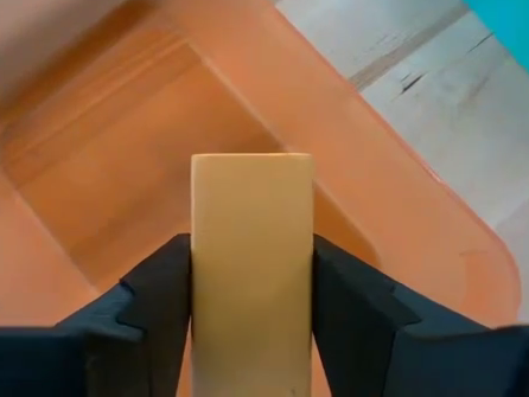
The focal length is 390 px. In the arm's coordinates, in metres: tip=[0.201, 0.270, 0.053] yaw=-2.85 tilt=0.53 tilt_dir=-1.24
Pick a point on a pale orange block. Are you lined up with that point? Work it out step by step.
Pale orange block: pixel (253, 243)
Spot straight below the gripper: (250, 254)
Offset right in the image: about 0.000 m
Offset up in the image: about 0.002 m
Image right, in the arm's axes = (cos(yaw), sin(yaw)) = (cos(-2.85), sin(-2.85)) = (-0.958, -0.287)
Image up, in the arm's axes = (-sin(yaw), cos(yaw)) = (0.287, -0.958)
Move = offset right * image right + offset up * image up = 0.000 * (-0.958, -0.287) + 0.002 * (0.287, -0.958) = (0.001, -0.002) m
New position = tip + move = (0.201, 0.270) + (0.001, -0.002) = (0.202, 0.268) m
Length of the move = sqrt(0.001^2 + (-0.002)^2) = 0.002 m
Lined up (within 0.02 m)? 0.002 < 0.02, so yes
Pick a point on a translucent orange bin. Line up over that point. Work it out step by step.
Translucent orange bin: pixel (70, 125)
Spot straight below the gripper: (250, 254)
Offset right in the image: about -0.081 m
Offset up in the image: about 0.062 m
Image right, in the arm's axes = (cos(yaw), sin(yaw)) = (cos(-2.85), sin(-2.85)) = (-0.958, -0.287)
Image up, in the arm's axes = (-sin(yaw), cos(yaw)) = (0.287, -0.958)
Move = offset right * image right + offset up * image up = -0.081 * (-0.958, -0.287) + 0.062 * (0.287, -0.958) = (0.095, -0.036) m
New position = tip + move = (0.201, 0.270) + (0.095, -0.036) = (0.296, 0.234) m
Length of the move = sqrt(0.095^2 + (-0.036)^2) = 0.102 m
Already lined up (within 0.02 m)? 0.102 >= 0.02, so no
